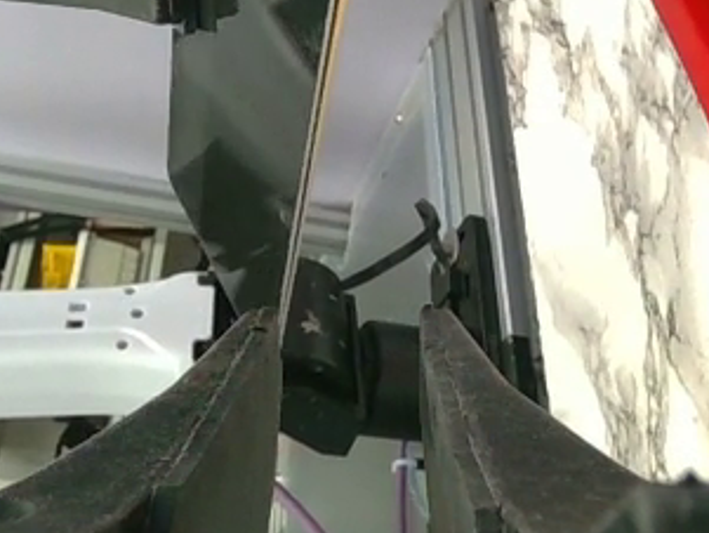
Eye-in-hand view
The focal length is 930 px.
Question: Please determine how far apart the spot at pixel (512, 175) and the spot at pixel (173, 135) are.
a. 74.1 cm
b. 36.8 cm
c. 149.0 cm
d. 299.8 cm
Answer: b. 36.8 cm

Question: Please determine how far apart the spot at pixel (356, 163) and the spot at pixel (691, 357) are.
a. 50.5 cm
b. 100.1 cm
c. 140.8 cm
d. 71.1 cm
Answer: a. 50.5 cm

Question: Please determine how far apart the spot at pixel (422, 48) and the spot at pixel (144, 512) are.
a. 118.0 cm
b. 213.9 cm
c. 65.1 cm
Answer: c. 65.1 cm

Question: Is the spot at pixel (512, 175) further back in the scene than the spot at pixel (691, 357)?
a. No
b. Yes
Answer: b. Yes

